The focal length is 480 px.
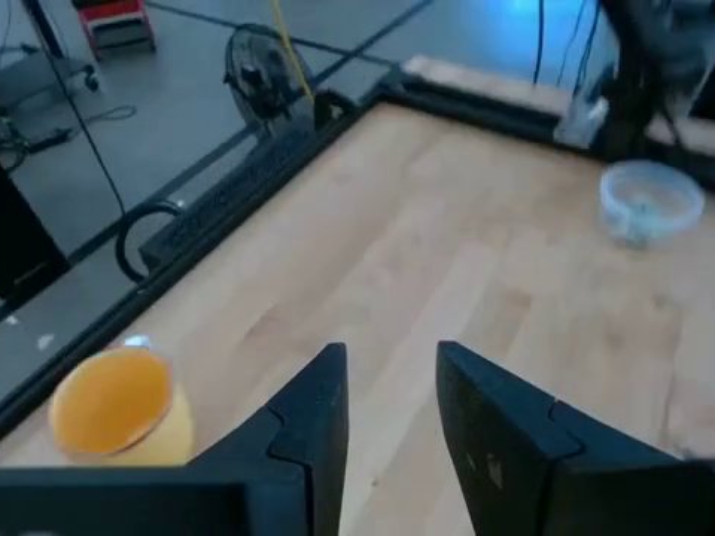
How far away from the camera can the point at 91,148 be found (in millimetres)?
2354

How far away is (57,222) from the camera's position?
6.485 ft

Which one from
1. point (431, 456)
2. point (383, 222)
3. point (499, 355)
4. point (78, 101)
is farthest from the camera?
point (78, 101)

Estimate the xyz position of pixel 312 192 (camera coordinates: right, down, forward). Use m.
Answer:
(-0.062, -0.101, 0.646)

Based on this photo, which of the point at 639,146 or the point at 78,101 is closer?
the point at 639,146

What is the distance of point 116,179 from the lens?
2.171 meters

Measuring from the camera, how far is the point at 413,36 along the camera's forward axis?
10.013ft

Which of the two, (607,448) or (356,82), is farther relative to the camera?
(356,82)

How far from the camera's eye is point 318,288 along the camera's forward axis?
53.1 centimetres

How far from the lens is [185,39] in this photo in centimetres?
323.8

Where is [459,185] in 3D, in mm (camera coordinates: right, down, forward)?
(136, -110, 650)

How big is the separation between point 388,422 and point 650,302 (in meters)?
0.309

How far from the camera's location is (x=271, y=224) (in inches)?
23.82

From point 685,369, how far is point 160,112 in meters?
2.695

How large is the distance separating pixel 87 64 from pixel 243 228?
2.889 m

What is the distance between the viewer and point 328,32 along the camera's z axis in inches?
123.76

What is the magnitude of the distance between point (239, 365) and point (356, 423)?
0.129 meters

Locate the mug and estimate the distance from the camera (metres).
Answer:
(118, 405), 0.352 metres
